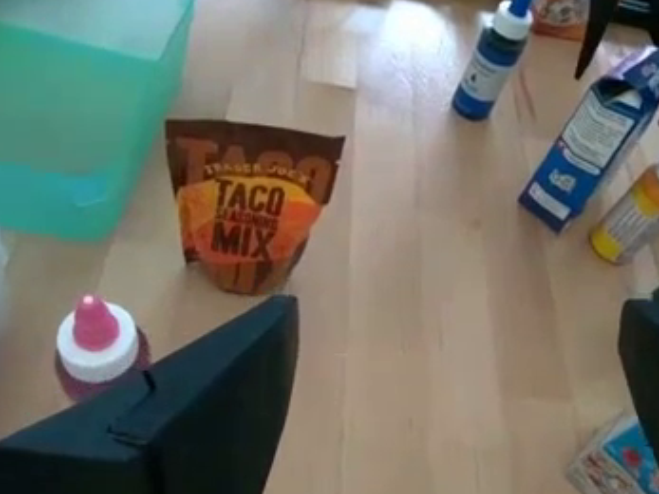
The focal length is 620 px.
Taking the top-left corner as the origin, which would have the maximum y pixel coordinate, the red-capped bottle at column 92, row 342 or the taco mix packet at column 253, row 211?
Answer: the red-capped bottle
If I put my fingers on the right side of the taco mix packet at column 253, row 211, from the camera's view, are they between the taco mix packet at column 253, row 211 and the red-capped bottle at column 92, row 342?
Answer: no
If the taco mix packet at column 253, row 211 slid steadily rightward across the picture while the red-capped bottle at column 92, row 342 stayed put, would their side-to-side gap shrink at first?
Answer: no
